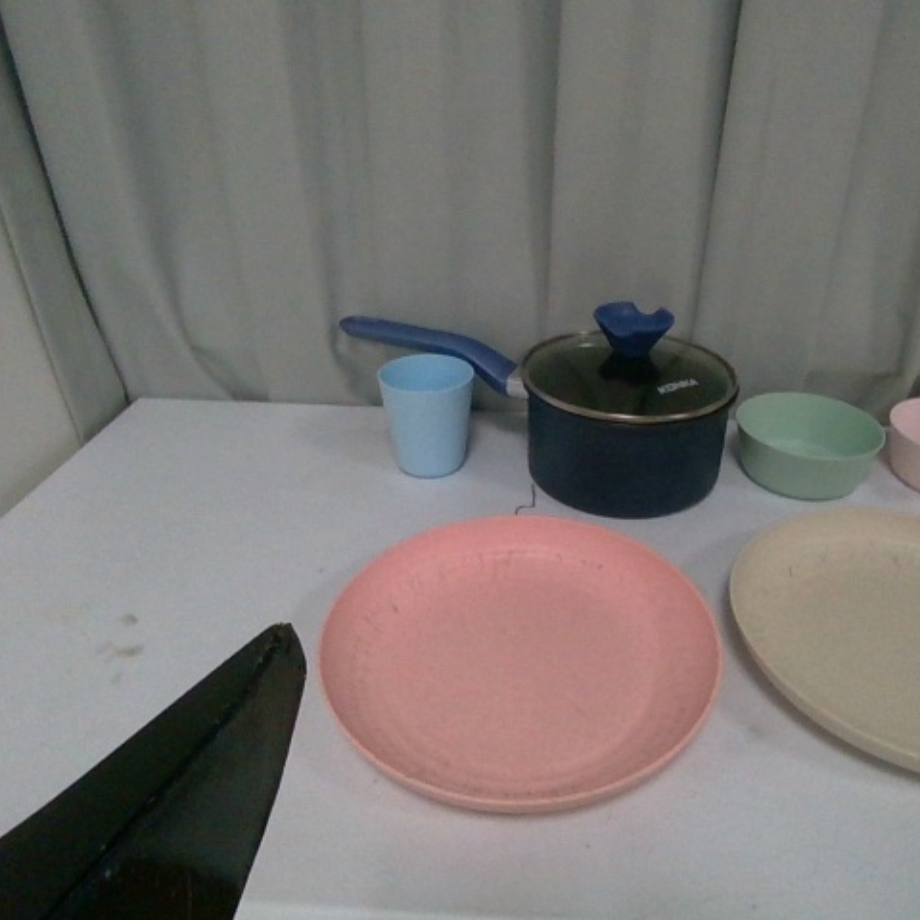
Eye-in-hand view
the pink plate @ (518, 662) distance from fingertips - 37 cm
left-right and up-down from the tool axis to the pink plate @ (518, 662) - left by 1 cm, down by 26 cm
